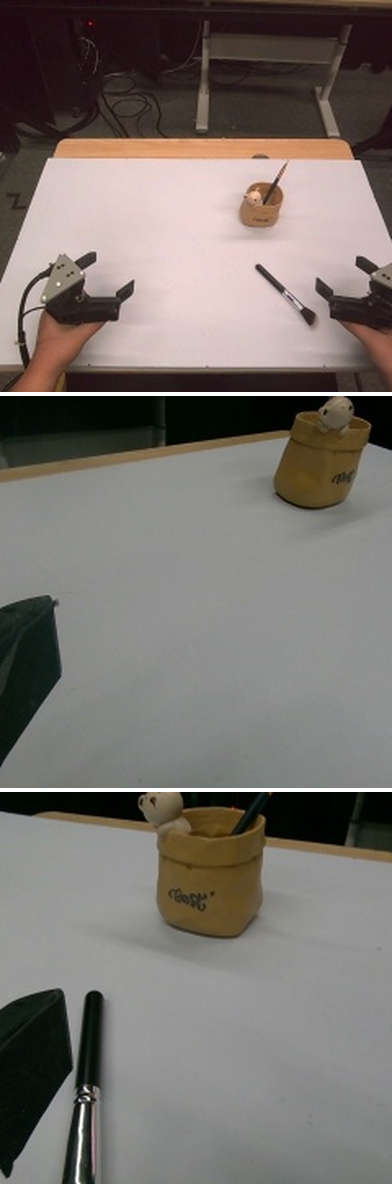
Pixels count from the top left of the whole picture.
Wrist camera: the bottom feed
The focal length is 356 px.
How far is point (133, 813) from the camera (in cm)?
147.8
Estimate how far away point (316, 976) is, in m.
0.243
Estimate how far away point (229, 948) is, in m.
0.270
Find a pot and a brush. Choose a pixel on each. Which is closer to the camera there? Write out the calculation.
Pot: pixel (211, 872), depth ≈ 24.3 cm
Brush: pixel (87, 1069), depth ≈ 17.6 cm
Comparison: 17.6 < 24.3
Closer: brush
